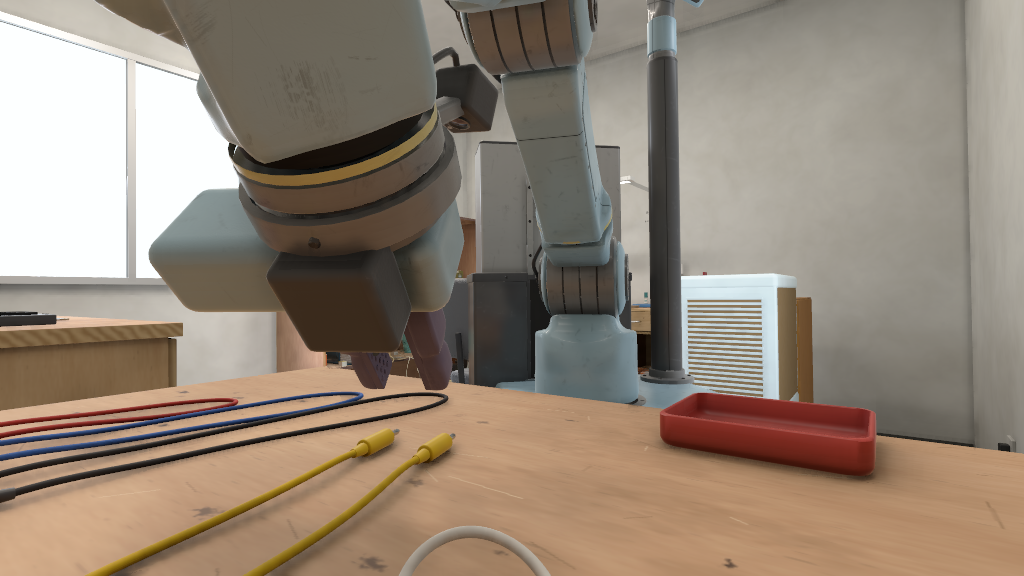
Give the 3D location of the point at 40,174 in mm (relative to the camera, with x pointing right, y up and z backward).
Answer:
(-2132, 513, -2306)

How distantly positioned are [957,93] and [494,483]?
3.56 metres

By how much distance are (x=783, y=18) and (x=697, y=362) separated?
97.29 inches

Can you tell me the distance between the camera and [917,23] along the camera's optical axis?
278.3 cm

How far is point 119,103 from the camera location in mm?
2550

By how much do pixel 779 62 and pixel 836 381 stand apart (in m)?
1.98

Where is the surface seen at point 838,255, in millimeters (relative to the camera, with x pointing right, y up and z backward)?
(1917, 191, -2994)

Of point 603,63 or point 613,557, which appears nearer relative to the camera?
point 613,557

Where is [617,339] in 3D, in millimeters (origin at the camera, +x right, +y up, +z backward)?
(139, -68, -670)

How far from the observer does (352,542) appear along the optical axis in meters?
0.20

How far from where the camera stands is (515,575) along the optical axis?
0.560 feet

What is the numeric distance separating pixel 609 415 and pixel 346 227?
0.990 ft

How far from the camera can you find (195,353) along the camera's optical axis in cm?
281.8

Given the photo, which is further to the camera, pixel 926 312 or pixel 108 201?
pixel 926 312

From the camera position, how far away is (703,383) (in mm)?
2002

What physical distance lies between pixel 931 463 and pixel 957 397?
10.627 ft

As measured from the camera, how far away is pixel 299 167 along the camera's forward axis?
0.444 ft

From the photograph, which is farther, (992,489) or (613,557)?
(992,489)

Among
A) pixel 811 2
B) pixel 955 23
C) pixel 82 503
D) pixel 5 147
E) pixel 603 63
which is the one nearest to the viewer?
pixel 82 503

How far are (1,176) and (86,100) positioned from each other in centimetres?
50.9

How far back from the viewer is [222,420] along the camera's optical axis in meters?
0.39

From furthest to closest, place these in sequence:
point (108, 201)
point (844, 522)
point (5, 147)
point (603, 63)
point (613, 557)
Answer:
point (603, 63)
point (108, 201)
point (5, 147)
point (844, 522)
point (613, 557)

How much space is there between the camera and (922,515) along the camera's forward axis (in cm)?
21.3
